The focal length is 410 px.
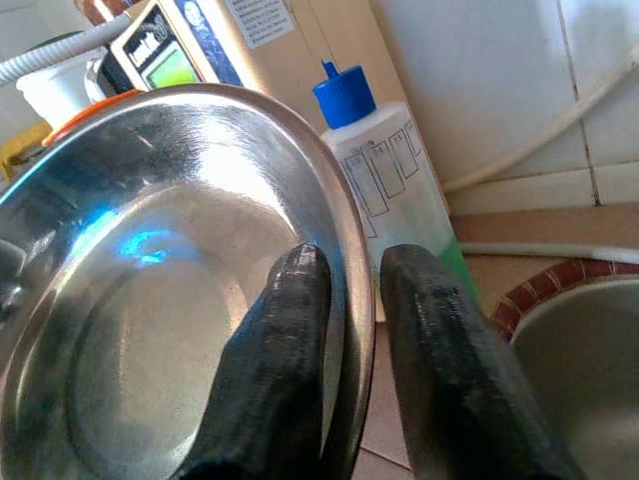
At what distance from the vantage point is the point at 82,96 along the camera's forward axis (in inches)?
17.01

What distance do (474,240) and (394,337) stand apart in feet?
1.051

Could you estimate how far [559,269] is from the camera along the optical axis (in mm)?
299

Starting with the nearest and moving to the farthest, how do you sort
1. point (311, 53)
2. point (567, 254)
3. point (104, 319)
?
point (104, 319), point (311, 53), point (567, 254)

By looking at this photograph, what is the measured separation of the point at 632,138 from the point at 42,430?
1.305 feet

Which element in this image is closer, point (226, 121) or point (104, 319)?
point (226, 121)

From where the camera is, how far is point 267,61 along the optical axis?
0.234 meters

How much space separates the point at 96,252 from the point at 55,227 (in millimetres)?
20

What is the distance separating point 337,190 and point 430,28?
299 millimetres

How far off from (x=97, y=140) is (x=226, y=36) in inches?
4.11

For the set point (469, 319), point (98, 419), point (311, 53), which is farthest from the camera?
point (311, 53)

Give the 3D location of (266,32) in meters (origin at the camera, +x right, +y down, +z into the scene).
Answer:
(-0.031, -0.118, 0.234)

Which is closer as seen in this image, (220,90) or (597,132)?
(220,90)

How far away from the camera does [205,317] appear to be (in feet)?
0.479

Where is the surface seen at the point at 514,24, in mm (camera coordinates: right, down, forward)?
(147, -157, 298)

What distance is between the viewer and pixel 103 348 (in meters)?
0.163

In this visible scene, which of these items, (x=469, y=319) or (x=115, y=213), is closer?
(x=469, y=319)

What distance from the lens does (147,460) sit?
5.17 inches

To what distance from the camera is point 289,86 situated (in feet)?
0.797

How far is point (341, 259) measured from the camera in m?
0.089

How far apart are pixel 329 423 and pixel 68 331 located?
0.486 feet

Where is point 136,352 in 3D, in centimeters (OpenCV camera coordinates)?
(-7.1, 4.6, 15.5)

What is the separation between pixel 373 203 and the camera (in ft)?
0.744
